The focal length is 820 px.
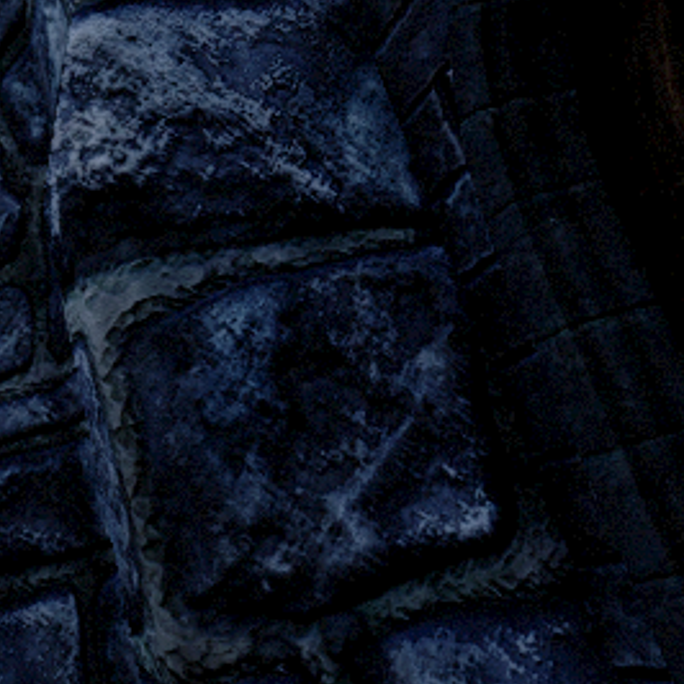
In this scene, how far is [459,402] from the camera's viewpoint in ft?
5.34

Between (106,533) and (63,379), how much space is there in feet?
1.80

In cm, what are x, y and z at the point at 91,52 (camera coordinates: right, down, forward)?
(-52, -60, 160)

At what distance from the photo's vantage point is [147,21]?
164 centimetres

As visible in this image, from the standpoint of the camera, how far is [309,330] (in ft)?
5.09

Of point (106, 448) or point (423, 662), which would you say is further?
point (106, 448)

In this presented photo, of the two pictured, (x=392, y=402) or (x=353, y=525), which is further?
(x=392, y=402)

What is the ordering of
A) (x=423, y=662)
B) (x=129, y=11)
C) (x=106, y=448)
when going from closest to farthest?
(x=423, y=662) → (x=106, y=448) → (x=129, y=11)

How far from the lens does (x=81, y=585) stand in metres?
2.64

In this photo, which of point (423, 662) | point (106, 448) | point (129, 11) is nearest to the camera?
point (423, 662)

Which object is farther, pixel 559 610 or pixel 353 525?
pixel 559 610

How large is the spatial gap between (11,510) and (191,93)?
1715 millimetres

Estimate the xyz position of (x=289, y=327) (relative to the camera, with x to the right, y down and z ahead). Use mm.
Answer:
(-107, -30, 1534)

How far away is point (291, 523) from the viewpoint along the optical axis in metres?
1.42

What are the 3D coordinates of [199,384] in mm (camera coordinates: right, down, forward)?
(-259, 72, 1438)

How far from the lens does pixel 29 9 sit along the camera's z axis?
2.76 metres

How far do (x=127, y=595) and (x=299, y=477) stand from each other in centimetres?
45

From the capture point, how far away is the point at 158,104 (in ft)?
5.18

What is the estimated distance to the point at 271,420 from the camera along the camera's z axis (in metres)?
1.46

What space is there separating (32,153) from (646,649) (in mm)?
2448

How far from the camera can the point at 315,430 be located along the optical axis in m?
1.49

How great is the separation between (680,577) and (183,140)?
1.10m

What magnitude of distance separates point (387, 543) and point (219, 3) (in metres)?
1.16
